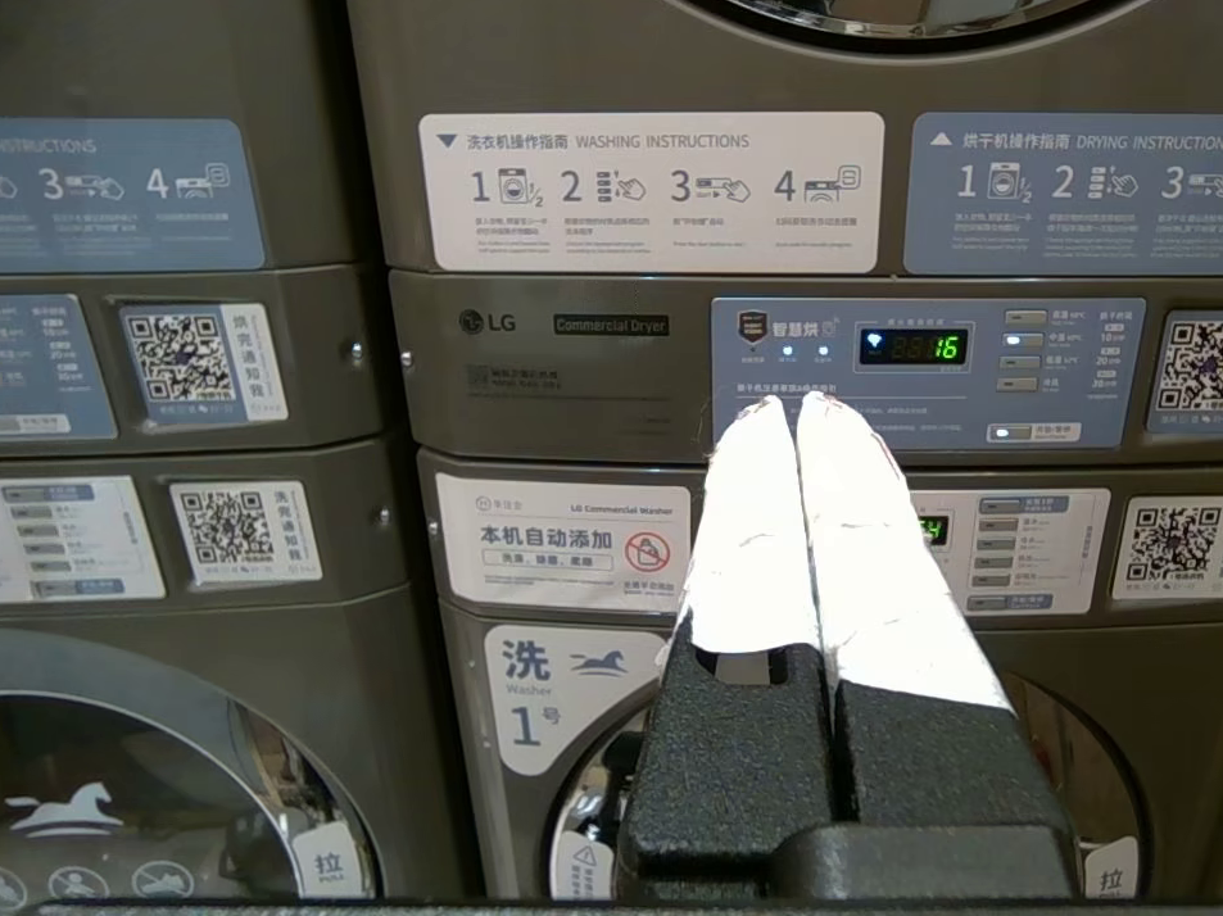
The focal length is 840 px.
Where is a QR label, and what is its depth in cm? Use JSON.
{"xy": [244, 520], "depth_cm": 63.4}
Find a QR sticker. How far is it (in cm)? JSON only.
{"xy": [1214, 347], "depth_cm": 55.3}
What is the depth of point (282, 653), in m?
0.68
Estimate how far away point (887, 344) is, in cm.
54.4
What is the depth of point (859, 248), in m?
0.52
